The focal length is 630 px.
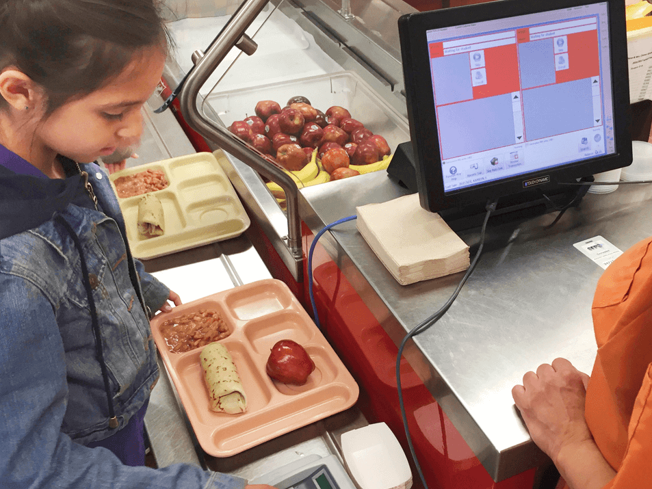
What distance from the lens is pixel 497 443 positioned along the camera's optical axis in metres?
0.93

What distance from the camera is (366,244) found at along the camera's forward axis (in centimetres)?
130

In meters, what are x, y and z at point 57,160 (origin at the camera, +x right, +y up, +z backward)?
(-0.45, 0.14, -1.11)

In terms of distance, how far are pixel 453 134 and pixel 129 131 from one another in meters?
0.57

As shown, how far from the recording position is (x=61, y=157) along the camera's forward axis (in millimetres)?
1112

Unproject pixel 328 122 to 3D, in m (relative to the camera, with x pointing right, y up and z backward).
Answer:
(0.01, 0.40, -2.07)

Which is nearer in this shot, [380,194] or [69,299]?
[69,299]

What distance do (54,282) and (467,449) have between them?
2.30ft

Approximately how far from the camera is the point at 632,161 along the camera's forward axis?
137 centimetres

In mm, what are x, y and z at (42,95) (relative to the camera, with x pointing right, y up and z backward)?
(-389, 206, -898)

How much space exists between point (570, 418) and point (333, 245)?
61 centimetres

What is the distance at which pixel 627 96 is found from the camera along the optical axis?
1.23m

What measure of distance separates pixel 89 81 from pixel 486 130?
0.69 meters

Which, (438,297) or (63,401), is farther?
(438,297)

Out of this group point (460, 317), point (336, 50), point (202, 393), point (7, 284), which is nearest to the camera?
point (7, 284)

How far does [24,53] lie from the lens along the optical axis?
87 centimetres

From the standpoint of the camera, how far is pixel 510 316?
1.12m

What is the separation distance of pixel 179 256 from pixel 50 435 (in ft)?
3.06

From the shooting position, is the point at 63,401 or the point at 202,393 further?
the point at 202,393

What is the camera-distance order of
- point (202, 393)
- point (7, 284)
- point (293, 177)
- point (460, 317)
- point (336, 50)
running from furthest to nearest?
point (336, 50)
point (293, 177)
point (202, 393)
point (460, 317)
point (7, 284)

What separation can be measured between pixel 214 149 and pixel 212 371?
0.95 metres

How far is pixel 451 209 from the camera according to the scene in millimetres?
1305

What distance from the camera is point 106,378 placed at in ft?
3.58
